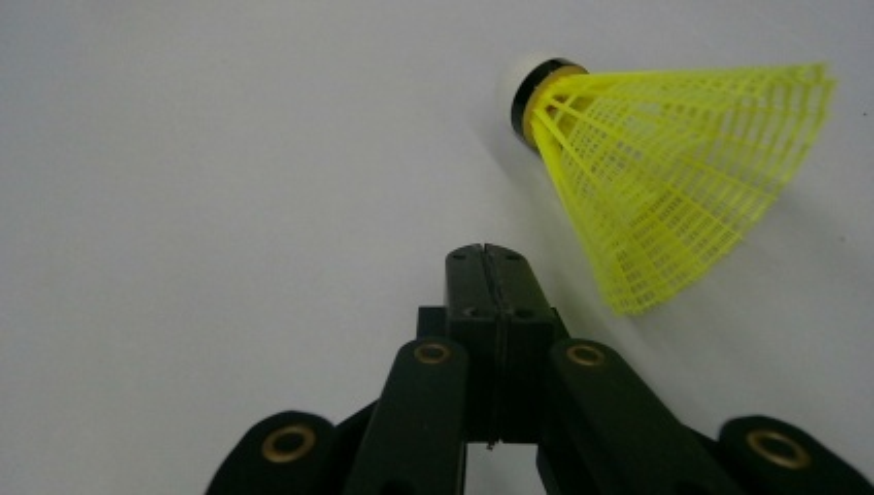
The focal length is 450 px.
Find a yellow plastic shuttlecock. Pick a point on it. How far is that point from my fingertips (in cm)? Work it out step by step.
Where the fingertips would meet: pixel (471, 273), depth: about 11.2 cm
Yellow plastic shuttlecock: pixel (673, 147), depth: about 8.5 cm
Forward = object depth - fingertip depth = 8.5 - 11.2 = -2.7 cm
Right of the fingertips: about 3.6 cm
Down from the fingertips: about -2.6 cm
Straight-line distance = sqrt(forward^2 + right^2 + down^2) = sqrt((-2.7)^2 + 3.6^2 + (-2.6)^2) = 5.2 cm
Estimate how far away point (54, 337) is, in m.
0.148
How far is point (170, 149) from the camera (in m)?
0.172
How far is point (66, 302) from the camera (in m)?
0.153
